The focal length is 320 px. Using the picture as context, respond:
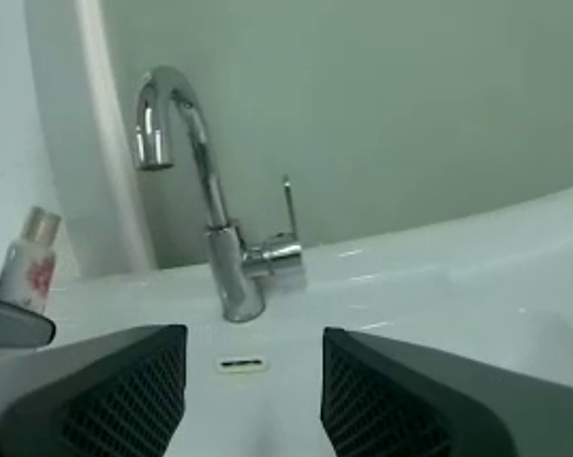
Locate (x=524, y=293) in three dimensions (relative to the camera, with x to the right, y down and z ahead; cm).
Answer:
(24.2, 7.2, 29.7)

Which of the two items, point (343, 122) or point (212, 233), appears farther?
point (343, 122)

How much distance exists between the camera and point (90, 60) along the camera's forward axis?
0.47 m

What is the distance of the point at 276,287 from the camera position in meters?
0.38

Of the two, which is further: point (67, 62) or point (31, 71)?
point (67, 62)

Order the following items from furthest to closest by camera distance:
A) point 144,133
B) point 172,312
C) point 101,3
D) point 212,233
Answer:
point 101,3 > point 172,312 > point 212,233 > point 144,133

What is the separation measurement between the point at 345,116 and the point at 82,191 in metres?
0.43

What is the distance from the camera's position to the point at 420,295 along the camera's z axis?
0.33m

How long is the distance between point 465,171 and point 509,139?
9.5 centimetres

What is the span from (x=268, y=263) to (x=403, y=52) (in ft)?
1.25

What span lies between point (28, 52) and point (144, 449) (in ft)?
1.75

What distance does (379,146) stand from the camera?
48.8 cm

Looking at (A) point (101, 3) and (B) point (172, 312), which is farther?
(A) point (101, 3)

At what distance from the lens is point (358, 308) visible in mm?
337

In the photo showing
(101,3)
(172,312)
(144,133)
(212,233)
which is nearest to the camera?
(144,133)

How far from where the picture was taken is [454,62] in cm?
43.9

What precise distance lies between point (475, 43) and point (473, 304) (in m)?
0.40

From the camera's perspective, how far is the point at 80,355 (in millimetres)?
70

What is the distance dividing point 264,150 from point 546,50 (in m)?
0.51

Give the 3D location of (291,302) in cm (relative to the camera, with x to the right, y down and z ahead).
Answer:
(0.7, 8.4, 37.0)

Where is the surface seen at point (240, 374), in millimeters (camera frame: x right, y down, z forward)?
(-44, 149, 319)

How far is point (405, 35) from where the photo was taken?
0.43m

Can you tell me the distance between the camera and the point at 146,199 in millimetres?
549
